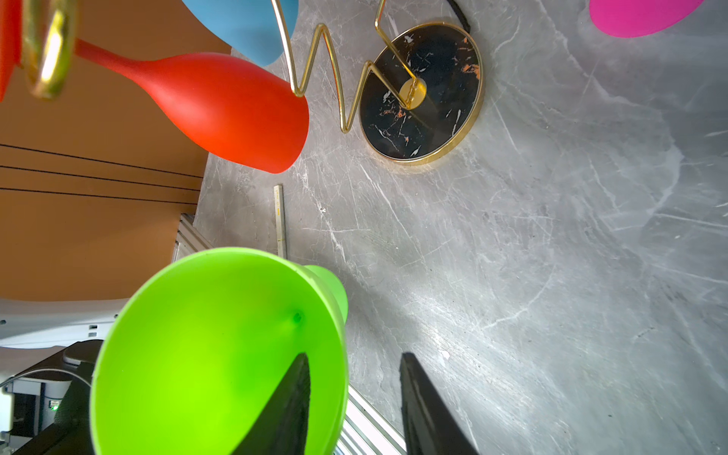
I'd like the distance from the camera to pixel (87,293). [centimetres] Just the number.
59.9
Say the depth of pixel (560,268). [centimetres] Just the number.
24.3
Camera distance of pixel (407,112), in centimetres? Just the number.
31.3
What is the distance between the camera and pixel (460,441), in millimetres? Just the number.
60
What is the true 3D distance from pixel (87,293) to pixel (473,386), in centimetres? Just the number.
82.5
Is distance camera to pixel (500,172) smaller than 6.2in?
No.
